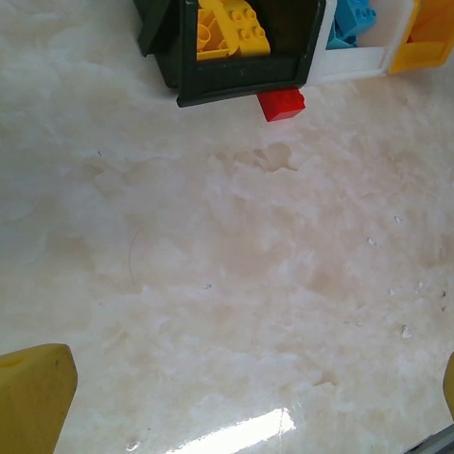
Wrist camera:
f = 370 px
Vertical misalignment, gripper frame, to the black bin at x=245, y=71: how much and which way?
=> 5.7 centimetres up.
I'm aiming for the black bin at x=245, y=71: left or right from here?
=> Left.
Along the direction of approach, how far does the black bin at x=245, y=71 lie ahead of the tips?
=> 22.3 centimetres.
